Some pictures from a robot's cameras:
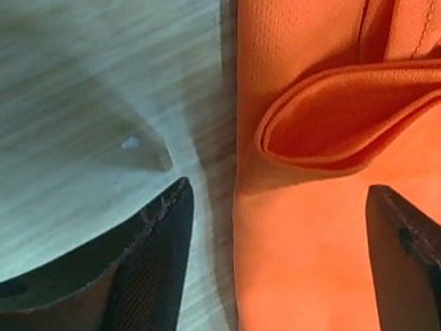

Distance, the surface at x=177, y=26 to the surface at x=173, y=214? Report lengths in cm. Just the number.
4.5
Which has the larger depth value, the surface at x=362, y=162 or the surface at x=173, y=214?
surface at x=362, y=162
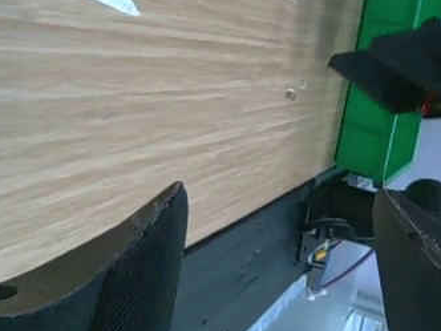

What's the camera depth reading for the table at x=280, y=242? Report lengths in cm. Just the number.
48.3
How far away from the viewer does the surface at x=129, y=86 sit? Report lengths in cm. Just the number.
24.7
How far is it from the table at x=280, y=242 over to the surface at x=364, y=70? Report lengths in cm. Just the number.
17.6
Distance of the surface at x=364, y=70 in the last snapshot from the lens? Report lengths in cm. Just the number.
45.7
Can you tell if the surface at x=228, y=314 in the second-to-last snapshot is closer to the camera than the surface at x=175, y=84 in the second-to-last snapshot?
no
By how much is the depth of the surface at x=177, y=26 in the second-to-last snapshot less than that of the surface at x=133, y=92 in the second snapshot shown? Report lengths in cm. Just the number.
12.3
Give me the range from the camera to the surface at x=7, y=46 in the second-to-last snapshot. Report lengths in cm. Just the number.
11.2
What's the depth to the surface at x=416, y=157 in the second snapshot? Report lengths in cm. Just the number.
84.1
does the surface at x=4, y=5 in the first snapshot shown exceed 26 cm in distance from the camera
no
